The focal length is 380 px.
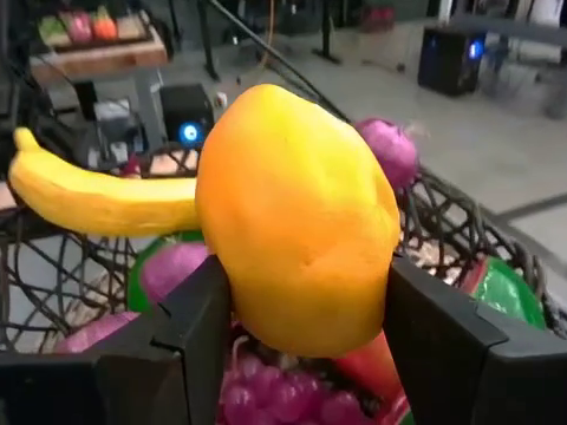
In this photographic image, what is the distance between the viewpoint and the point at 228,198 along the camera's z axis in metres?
0.089

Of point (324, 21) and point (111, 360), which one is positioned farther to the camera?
point (324, 21)

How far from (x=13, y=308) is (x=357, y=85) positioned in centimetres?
324.9

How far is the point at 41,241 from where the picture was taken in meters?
0.385

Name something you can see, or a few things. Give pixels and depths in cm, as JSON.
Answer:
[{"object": "orange-yellow fruit", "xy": [299, 218], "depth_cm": 8.3}, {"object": "yellow banana", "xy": [91, 194], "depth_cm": 23.0}]

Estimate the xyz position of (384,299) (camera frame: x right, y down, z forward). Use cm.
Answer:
(2.5, 2.1, 9.6)

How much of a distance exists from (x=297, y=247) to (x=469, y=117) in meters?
2.844

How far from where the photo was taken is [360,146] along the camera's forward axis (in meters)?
0.093

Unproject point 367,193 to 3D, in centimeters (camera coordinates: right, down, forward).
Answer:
(1.9, -0.4, 8.8)

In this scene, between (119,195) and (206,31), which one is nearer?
(119,195)

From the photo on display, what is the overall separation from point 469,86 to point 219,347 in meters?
3.256

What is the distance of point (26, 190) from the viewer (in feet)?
0.756

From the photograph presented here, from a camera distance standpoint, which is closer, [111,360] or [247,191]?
[111,360]

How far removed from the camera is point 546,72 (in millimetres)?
2550

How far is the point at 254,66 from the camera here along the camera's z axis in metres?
3.608

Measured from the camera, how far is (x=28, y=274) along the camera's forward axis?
1.142ft

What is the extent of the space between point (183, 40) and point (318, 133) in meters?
4.340

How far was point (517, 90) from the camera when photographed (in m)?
2.918
